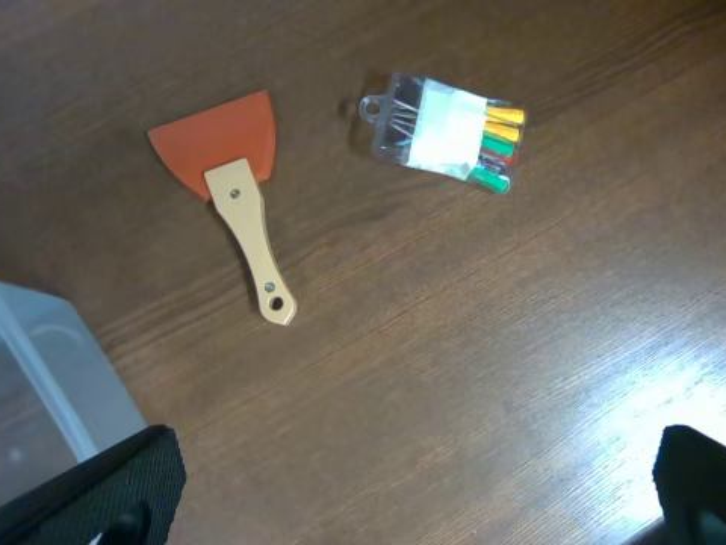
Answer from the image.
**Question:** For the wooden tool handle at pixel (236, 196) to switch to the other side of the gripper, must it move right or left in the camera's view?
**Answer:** Right.

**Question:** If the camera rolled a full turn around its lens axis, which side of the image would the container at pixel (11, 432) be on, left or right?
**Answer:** Left.

